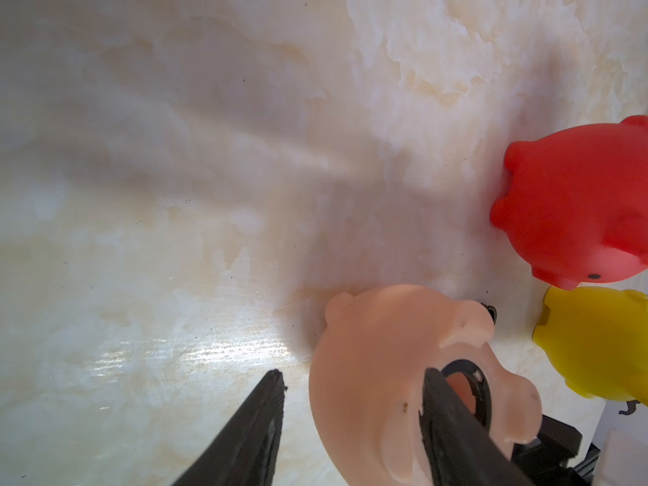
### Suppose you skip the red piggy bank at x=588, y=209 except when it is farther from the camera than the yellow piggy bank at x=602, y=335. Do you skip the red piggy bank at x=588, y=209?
yes

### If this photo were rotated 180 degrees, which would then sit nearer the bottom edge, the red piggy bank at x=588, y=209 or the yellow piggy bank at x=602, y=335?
the red piggy bank

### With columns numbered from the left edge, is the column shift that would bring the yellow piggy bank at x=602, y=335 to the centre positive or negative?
negative

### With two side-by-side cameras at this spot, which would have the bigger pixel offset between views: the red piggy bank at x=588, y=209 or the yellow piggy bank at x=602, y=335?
the red piggy bank

